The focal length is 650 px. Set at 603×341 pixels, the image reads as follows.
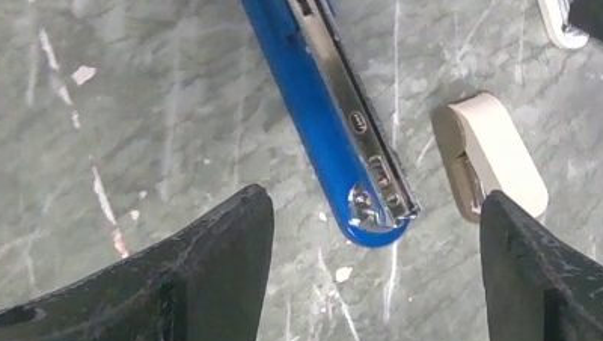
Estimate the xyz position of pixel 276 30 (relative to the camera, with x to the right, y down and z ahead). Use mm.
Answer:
(-10, -61, 287)

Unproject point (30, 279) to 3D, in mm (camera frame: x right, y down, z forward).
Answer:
(-103, 42, 273)

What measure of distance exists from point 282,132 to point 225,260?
0.191 meters

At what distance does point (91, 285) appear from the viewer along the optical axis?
0.312ft

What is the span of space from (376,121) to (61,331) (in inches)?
8.61

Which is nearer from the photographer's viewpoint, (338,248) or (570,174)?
(338,248)

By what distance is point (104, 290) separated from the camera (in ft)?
0.306

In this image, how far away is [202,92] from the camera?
0.290 metres

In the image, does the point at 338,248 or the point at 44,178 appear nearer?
the point at 44,178

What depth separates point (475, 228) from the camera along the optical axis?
33.2 centimetres

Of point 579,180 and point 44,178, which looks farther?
point 579,180

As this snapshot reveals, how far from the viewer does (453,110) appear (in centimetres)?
30.2

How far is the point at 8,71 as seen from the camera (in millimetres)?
269

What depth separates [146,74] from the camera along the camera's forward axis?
0.930 ft

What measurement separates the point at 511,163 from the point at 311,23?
111mm

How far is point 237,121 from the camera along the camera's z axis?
29.5cm

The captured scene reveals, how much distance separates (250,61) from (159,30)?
41mm

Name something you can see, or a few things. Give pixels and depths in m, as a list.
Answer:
- slim blue stapler [308,47]: 0.276 m
